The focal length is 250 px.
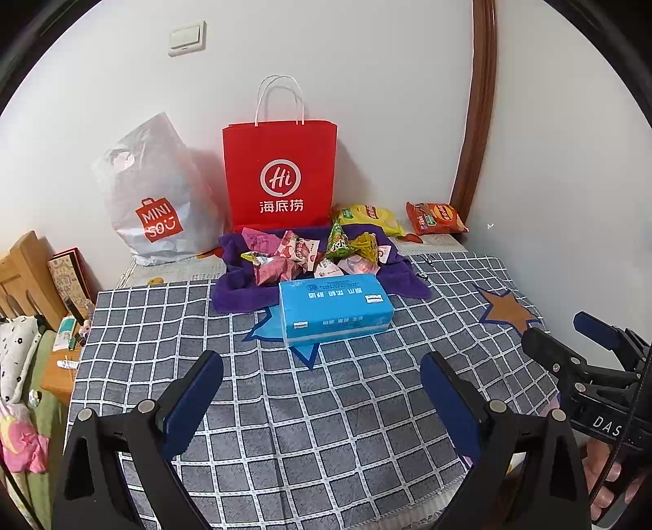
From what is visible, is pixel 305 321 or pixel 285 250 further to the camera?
pixel 285 250

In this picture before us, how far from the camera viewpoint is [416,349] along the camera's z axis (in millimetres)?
356

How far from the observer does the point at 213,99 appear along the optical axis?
1.357 ft

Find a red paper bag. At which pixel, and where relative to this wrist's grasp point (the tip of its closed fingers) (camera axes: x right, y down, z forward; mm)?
(281,175), offset (-83, -259, 355)

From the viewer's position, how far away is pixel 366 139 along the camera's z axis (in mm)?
575

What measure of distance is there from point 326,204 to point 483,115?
0.590 metres

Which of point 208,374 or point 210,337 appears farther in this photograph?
point 210,337

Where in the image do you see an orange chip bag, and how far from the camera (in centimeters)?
[434,218], 66.9 centimeters

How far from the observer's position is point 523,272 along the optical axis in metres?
0.529

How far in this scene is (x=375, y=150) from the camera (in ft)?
1.968

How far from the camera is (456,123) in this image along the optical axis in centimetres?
57.5

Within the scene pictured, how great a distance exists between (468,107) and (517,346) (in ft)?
2.295

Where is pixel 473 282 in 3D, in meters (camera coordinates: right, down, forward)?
(0.342, 0.000, 0.492)

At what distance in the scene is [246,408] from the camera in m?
0.267

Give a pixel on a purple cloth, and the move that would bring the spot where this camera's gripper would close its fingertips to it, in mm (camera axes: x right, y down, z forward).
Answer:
(241, 293), offset (-127, -17, 251)

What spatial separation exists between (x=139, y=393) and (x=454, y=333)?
50.0 cm

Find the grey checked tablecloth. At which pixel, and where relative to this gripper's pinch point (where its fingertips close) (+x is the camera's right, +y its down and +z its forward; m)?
(285,407), offset (-0.043, 0.116, 0.144)

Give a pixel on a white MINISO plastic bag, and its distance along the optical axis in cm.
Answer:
[159, 195], 39.2 cm

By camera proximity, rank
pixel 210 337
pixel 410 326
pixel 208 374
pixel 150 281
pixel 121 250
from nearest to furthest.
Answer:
pixel 208 374
pixel 210 337
pixel 410 326
pixel 150 281
pixel 121 250

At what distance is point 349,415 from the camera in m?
0.268

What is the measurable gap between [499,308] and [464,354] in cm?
17.5

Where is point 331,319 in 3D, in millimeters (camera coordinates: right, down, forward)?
(13, 49, 329)

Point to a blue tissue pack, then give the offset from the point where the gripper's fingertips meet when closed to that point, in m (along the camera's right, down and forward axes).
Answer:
(336,308), offset (0.021, 0.000, 0.209)
